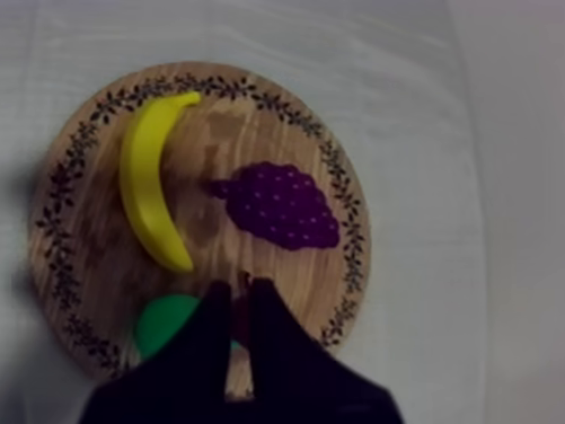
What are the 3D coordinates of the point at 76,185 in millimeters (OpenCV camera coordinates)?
(-155, -20, 305)

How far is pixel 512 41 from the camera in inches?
19.82

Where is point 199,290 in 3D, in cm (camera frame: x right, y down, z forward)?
(-6.7, 6.3, 34.4)

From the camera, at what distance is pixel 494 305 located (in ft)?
1.705

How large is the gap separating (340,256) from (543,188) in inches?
11.30

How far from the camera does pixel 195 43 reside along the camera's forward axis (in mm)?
375

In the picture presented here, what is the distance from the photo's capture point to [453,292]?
488 millimetres

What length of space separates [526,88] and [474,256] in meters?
0.229

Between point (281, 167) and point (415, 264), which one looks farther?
point (415, 264)

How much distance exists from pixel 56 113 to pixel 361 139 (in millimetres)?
296

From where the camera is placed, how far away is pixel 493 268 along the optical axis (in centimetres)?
52.5

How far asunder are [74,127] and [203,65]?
12.7 cm

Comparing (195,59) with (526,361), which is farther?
(526,361)

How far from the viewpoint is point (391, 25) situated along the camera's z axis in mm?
504

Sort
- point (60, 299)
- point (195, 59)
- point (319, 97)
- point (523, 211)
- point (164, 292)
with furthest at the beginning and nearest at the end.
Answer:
point (523, 211)
point (319, 97)
point (195, 59)
point (164, 292)
point (60, 299)

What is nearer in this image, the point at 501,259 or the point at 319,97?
the point at 319,97

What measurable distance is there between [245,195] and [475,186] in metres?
0.345

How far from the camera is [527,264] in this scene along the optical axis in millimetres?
486

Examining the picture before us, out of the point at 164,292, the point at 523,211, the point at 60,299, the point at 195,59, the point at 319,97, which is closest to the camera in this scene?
the point at 60,299

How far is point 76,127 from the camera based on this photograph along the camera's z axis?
1.006ft

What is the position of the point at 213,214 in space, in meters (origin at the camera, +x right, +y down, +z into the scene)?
(-0.057, 0.002, 0.361)

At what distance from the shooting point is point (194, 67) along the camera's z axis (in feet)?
1.195

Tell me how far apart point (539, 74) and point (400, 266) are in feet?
1.018
